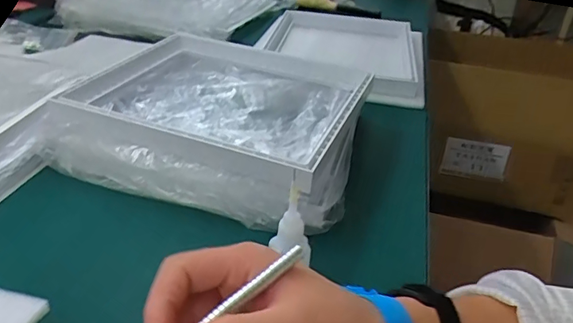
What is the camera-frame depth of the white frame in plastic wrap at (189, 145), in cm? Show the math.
Edge pixels: (50, 100), (350, 164)
Actual span across the view ≈ 38.6 cm
Span in the image = √((350 − 50)² + (164 − 100)²) = 307 px
Focal length ≈ 460 px
Distance = focal length × actual span ÷ span in the image = 460 × 38.6 ÷ 307 = 57.8 cm
